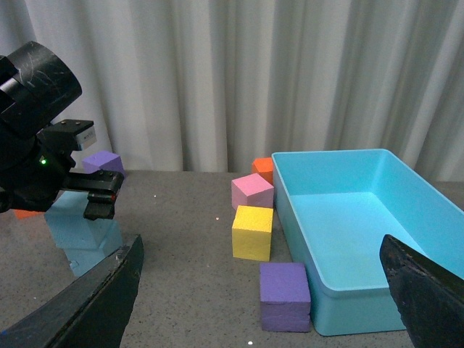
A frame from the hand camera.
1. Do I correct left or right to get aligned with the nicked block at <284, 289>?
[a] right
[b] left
a
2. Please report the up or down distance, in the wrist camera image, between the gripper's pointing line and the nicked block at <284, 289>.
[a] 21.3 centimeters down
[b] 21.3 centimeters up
a
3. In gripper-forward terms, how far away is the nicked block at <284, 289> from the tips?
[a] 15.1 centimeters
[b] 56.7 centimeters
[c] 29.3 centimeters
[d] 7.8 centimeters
a
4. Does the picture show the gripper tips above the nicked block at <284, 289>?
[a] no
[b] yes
b
